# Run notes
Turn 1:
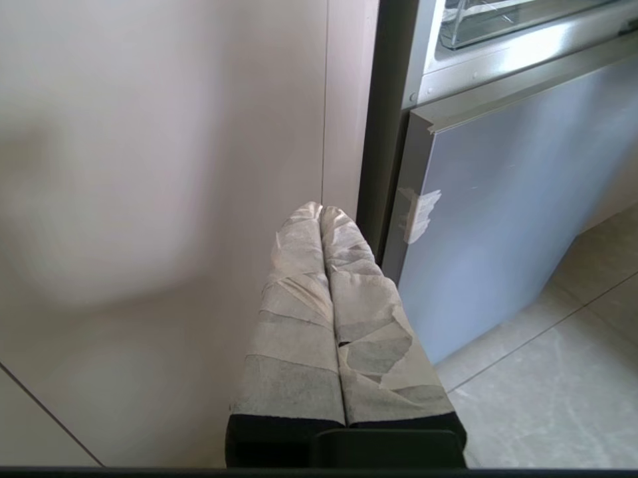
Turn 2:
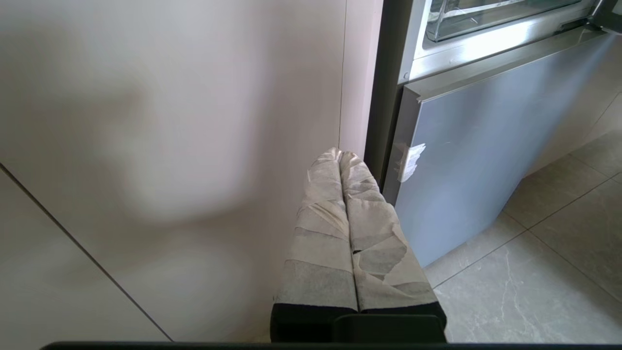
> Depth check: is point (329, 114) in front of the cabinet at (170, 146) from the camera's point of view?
no
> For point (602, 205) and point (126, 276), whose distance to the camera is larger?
point (602, 205)
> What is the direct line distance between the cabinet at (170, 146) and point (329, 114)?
261mm
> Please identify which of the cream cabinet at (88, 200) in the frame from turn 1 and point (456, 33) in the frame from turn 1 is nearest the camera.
the cream cabinet at (88, 200) in the frame from turn 1
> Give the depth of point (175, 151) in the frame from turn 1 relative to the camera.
450mm
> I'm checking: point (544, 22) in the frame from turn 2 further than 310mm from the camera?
yes
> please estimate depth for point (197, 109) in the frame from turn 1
435mm
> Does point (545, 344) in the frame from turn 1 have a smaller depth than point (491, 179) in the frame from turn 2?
no
